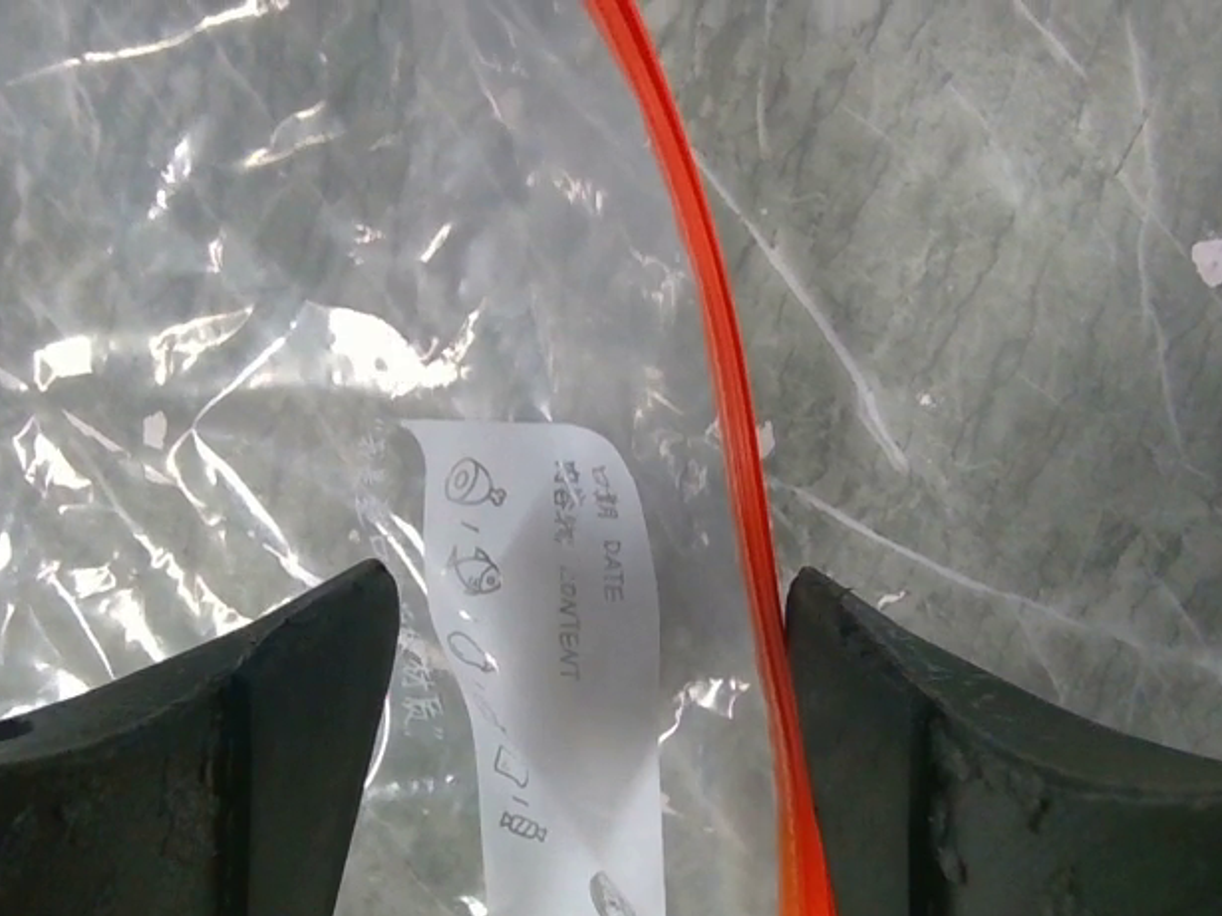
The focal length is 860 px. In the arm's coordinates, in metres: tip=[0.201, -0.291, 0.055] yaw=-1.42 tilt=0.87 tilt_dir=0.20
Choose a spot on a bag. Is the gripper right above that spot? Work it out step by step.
Bag: pixel (263, 312)
Where the gripper would land: (606, 553)
Error right in the image ≈ -0.081 m
Error up in the image ≈ 0.055 m
Image right, in the arm's axes = (cos(yaw), sin(yaw)) = (cos(-1.42), sin(-1.42)) = (0.150, -0.989)
Image up, in the arm's axes = (-sin(yaw), cos(yaw)) = (0.989, 0.150)
Move = error right × image right + error up × image up = -0.081 × (0.150, -0.989) + 0.055 × (0.989, 0.150) = (0.042, 0.088) m
New position = tip + move = (0.201, -0.291) + (0.042, 0.088) = (0.243, -0.203) m
Length of the move = √(0.042² + 0.088²) = 0.098 m
Lined up (within 0.02 m)? 0.098 ≥ 0.02, so no
